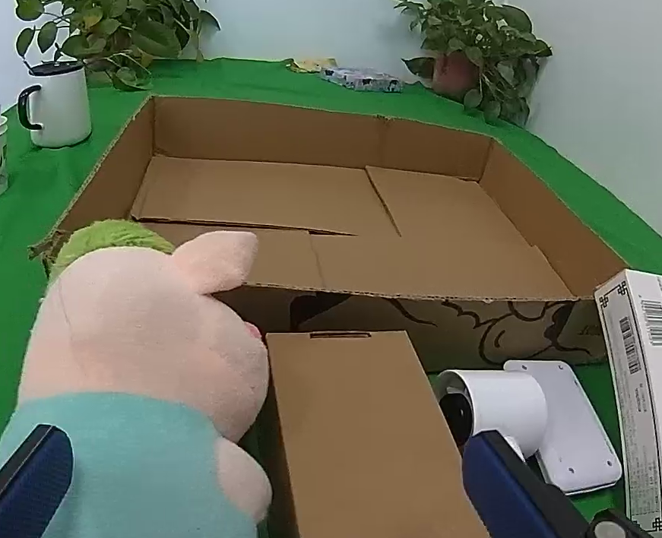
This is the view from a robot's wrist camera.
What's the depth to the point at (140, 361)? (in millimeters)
139
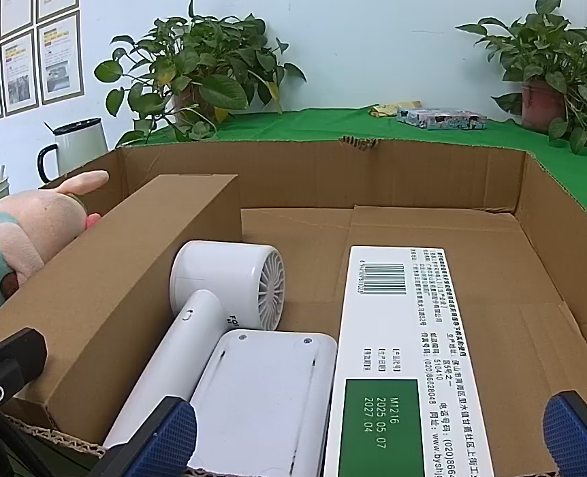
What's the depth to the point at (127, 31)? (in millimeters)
1295
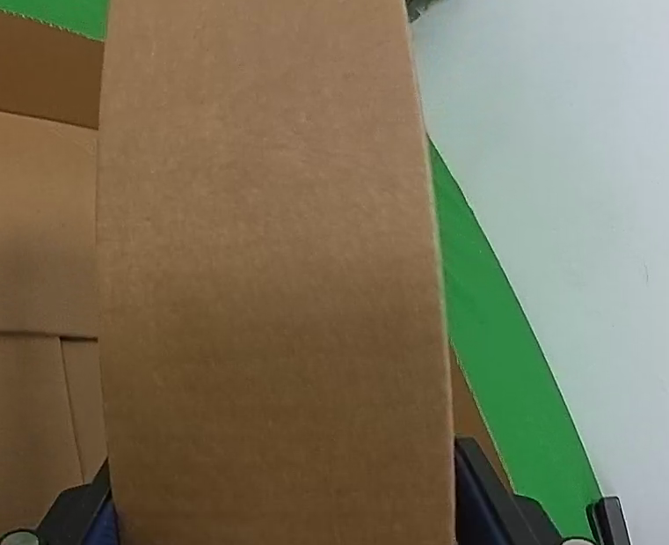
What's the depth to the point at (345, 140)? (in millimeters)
90
